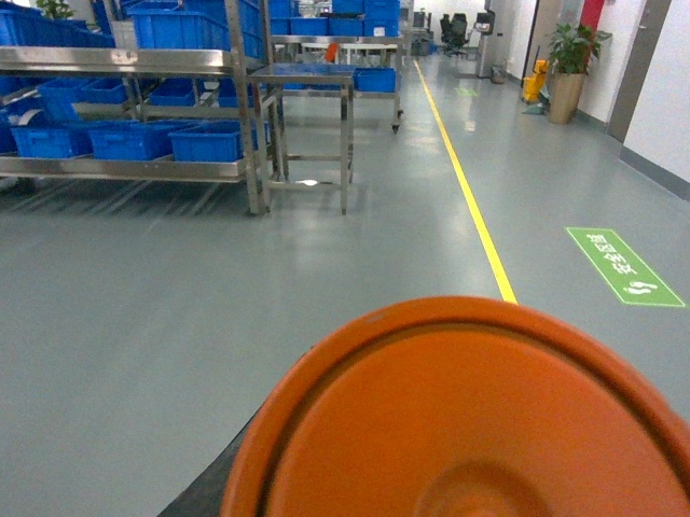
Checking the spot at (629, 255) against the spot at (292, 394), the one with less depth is the spot at (292, 394).
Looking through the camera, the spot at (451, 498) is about 8.1 cm away.
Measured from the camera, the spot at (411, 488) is 8.2 cm away.
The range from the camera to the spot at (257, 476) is 8.3 cm.
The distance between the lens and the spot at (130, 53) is 203.0 cm.
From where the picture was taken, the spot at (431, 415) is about 8.7 cm away.
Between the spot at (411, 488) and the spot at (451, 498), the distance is 0.8 cm.
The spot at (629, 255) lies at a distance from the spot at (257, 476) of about 260.0 cm.
